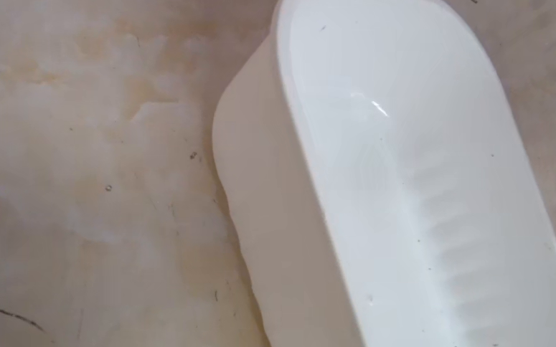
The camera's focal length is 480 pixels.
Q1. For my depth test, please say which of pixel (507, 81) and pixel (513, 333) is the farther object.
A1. pixel (507, 81)

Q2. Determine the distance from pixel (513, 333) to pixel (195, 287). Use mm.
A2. 182 mm

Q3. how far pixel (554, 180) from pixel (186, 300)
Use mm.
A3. 409 mm

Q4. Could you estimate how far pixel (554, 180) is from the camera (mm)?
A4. 461 mm

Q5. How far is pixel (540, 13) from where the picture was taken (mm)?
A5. 587 mm

